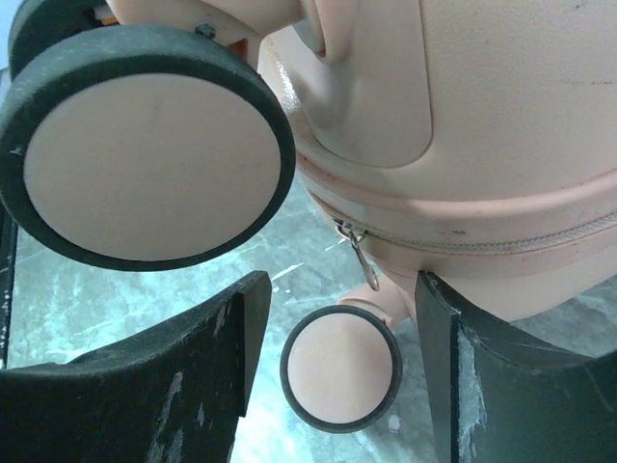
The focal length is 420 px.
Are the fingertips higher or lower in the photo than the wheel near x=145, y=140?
lower
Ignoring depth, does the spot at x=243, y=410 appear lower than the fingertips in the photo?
yes
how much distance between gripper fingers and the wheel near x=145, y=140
8.5 cm
